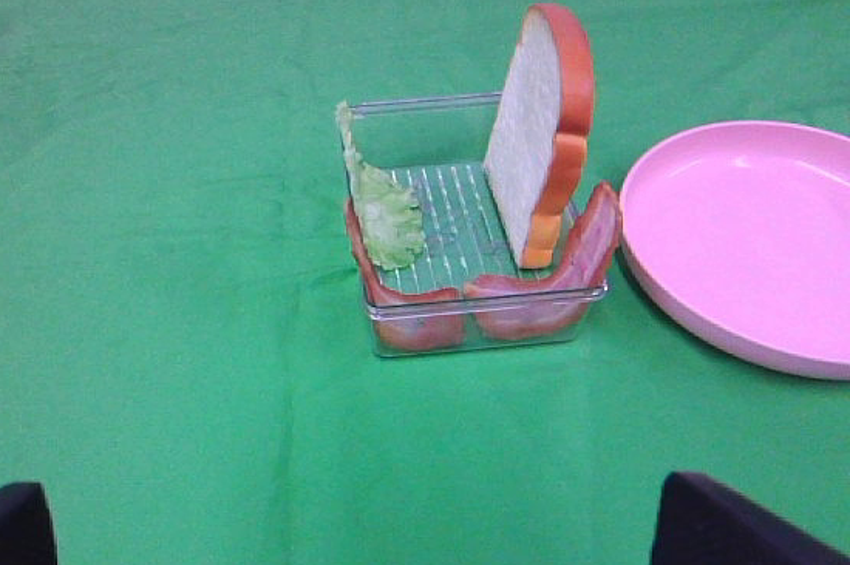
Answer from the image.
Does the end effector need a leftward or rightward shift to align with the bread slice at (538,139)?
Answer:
Right.
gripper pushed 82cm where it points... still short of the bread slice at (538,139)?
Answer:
No.
